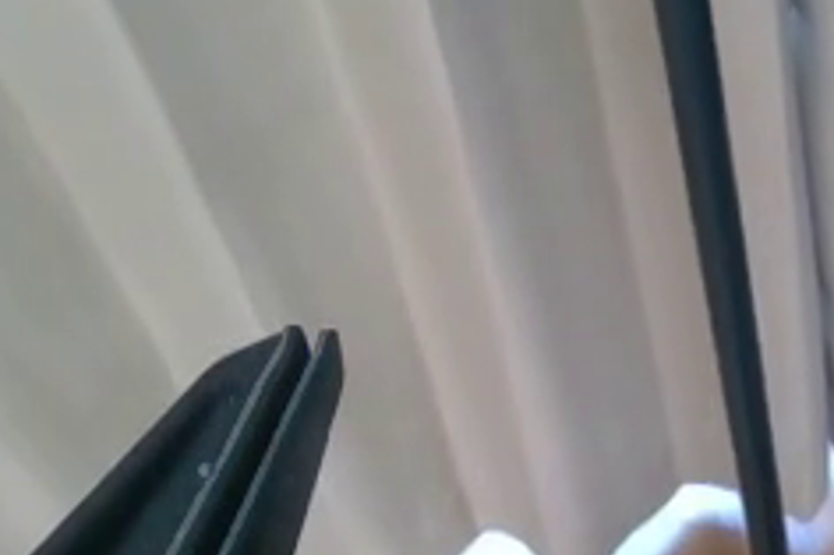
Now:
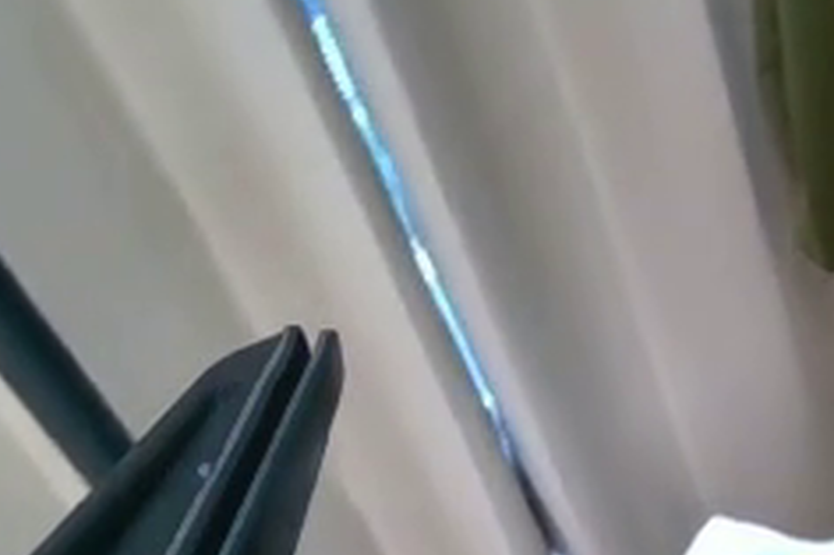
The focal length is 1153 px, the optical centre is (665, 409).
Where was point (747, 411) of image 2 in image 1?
out of view
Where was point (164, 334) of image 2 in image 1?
[591, 125]
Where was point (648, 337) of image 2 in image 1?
out of view
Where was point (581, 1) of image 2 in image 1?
out of view
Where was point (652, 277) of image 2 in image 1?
out of view
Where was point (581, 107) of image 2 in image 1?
out of view
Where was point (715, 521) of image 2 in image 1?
out of view
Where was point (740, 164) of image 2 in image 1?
out of view
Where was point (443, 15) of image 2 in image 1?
out of view
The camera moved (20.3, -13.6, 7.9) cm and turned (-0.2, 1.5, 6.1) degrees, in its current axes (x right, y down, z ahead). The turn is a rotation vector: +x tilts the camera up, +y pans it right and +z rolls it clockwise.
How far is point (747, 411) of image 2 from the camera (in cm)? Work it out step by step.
Match in image 1: out of view, so can't triangulate
Estimated depth ≈ 86.9 cm
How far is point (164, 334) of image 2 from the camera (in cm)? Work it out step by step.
Match in image 1: (591, 125)
Lens distortion: small
Without the rotation = (591, 125) rotated by (0.2, -1.5, -6.1) degrees = (531, 131)
Parallax in x = 531 − 164 = 367 px
Pixels from centre = 531 − 665 = -134 px
Depth = (focal length × move right − pixels from centre × move ahead) / parallax = (1153 × 20.3 − (-134) × 7.9) / 367 = (23405.9 − (-1058.6)) / 367 = 24464.5 / 367 = 66.7 cm
